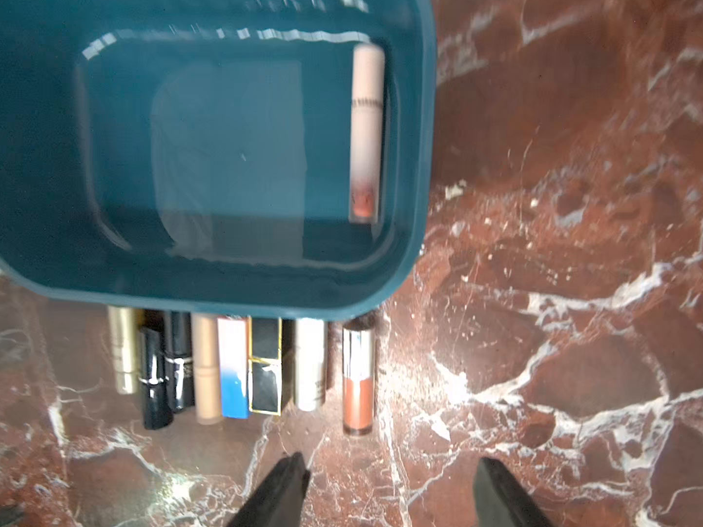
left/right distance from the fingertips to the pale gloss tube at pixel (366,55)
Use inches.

0.6 in left

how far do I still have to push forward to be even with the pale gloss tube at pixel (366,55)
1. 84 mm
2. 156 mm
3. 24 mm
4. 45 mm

2

